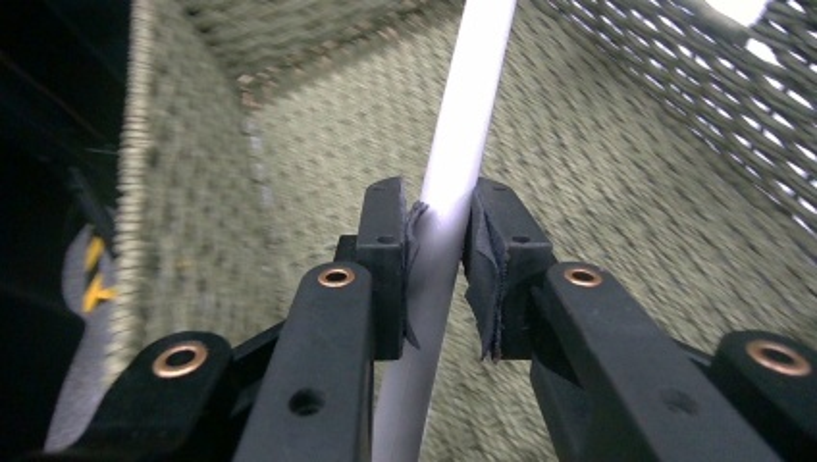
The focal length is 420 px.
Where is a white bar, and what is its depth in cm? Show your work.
Location: (455, 158)
Edge pixels: (420, 225), (463, 235)
Apparent size = sqrt((463 - 420)**2 + (235 - 225)**2) = 44 px
True size ~ 1.1 cm
Depth = focal length * true size / apparent size = 420 * 1.1 / 44 = 10.5 cm
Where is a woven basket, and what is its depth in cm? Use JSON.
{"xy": [654, 139], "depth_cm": 24.5}
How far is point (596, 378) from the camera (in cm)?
5.8
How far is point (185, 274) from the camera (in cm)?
16.2
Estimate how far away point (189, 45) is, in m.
0.27
